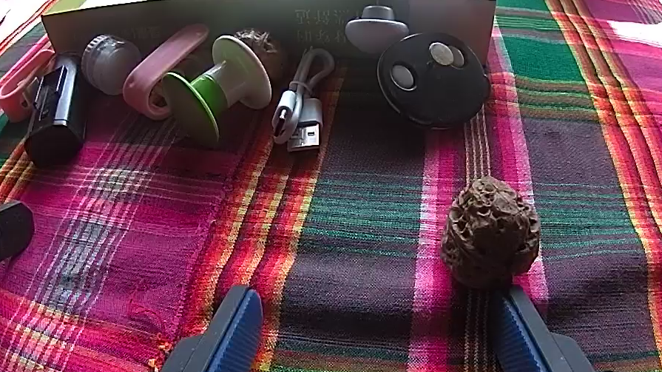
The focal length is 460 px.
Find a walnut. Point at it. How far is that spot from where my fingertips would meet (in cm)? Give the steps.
Where the fingertips would meet: pixel (375, 306), depth ≈ 12.9 cm
Walnut: pixel (490, 233), depth ≈ 11.2 cm
Forward = object depth - fingertip depth = 11.2 - 12.9 = -1.7 cm
Right of the fingertips ≈ 2.9 cm
Down from the fingertips ≈ -2.3 cm
Straight-line distance = √(forward² + right² + down²) = √((-1.7)² + 2.9² + (-2.3)²) = 4.1 cm
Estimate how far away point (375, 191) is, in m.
0.155
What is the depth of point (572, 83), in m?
0.197
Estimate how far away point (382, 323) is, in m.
0.122
